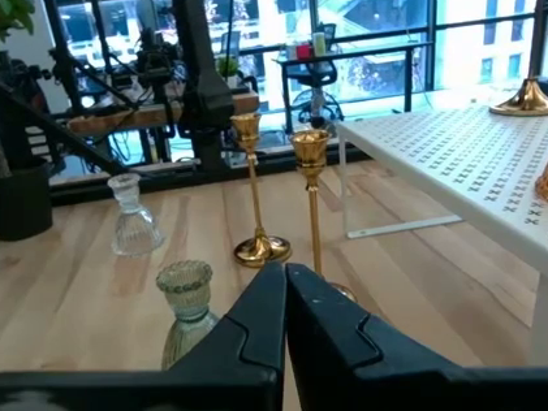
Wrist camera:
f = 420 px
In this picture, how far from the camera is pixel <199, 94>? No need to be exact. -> 68 centimeters
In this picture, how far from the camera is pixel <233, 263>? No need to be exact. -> 48 centimeters
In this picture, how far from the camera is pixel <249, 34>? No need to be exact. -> 357 centimeters
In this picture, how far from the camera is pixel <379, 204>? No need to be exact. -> 59 centimeters
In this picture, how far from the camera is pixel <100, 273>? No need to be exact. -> 48 centimeters
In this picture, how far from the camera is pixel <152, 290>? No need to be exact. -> 44 centimeters
